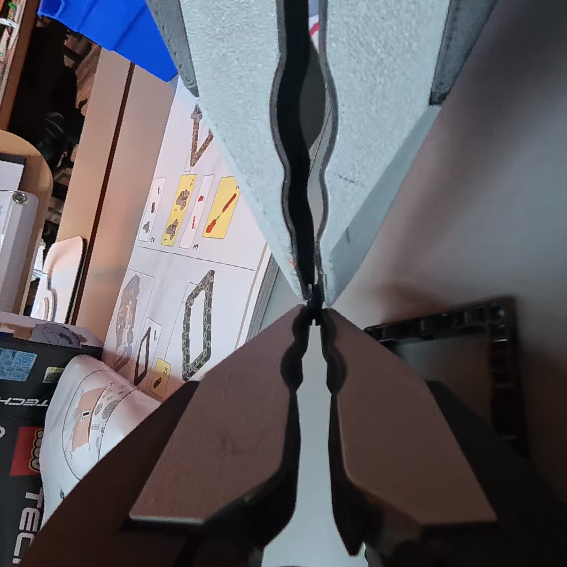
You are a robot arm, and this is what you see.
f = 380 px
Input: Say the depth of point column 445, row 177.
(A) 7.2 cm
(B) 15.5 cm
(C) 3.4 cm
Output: B
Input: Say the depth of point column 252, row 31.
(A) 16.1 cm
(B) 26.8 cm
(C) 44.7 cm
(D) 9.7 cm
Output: D
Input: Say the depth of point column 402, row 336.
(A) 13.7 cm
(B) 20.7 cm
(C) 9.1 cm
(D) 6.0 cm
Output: A
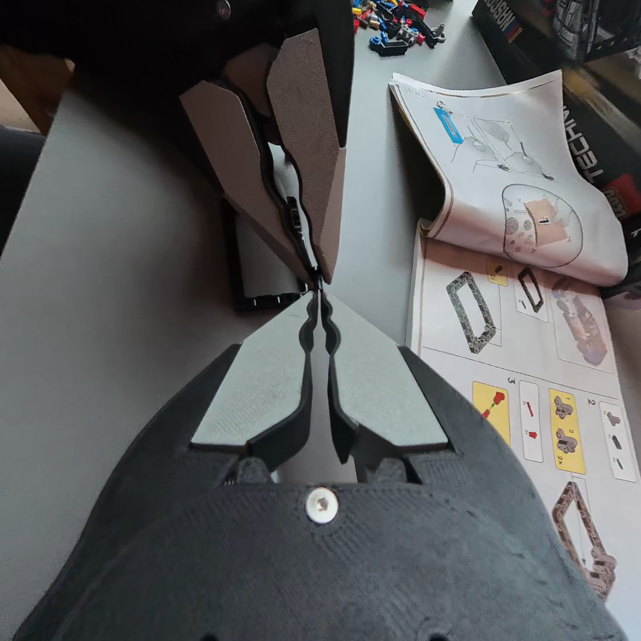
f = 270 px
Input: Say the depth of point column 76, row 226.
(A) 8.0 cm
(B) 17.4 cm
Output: B
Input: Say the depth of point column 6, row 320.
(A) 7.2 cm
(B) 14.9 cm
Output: B
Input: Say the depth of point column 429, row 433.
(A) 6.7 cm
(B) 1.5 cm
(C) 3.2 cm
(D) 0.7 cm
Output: A
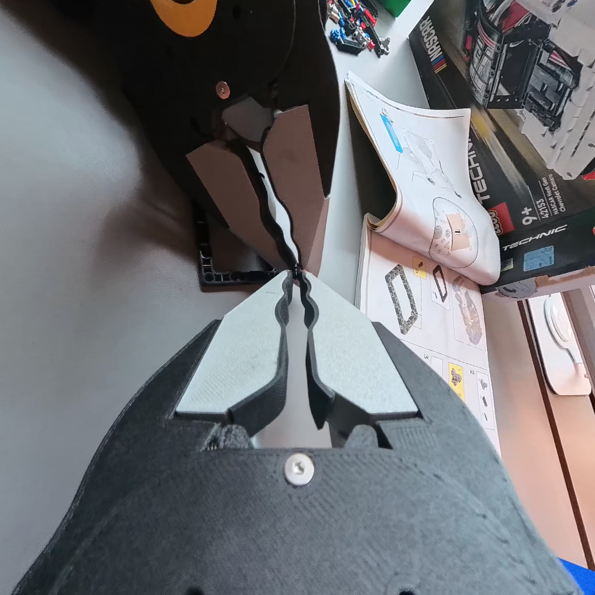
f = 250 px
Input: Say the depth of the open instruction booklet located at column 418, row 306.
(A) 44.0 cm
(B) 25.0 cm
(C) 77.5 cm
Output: B
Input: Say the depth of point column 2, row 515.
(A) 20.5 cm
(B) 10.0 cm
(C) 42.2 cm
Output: B
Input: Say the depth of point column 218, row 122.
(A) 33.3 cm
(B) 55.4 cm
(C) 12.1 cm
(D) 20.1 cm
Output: C
